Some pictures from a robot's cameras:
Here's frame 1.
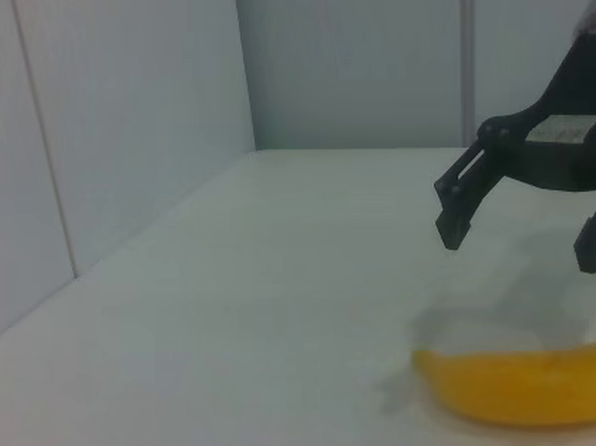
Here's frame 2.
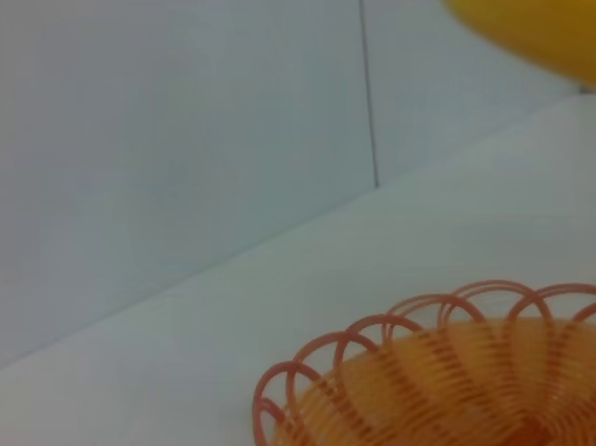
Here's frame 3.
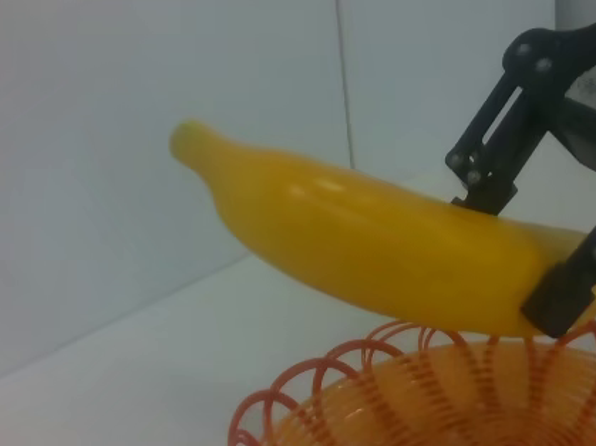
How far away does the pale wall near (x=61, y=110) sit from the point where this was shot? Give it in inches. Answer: 18.8
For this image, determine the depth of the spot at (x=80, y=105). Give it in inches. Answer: 19.2
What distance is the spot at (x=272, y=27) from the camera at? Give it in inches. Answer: 23.5
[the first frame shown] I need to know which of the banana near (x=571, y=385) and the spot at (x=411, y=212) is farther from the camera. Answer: spot at (x=411, y=212)
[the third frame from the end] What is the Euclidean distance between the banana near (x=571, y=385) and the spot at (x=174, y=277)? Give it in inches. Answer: 13.0
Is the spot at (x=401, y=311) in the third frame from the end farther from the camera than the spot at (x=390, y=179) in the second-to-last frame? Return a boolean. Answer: false
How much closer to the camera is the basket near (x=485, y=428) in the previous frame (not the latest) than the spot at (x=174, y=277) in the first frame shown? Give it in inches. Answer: 12.5
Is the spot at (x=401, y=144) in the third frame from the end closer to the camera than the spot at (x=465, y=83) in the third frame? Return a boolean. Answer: false
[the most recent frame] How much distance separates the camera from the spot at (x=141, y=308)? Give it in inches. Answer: 21.4
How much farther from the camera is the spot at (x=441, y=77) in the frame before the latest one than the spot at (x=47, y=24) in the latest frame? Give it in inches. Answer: 11.5
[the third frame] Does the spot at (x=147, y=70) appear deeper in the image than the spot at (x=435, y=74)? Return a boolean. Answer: false
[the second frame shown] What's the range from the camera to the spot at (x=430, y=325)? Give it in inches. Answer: 18.1
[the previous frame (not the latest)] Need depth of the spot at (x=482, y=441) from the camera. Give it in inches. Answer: 13.3
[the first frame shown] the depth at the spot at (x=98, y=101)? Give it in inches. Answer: 27.3
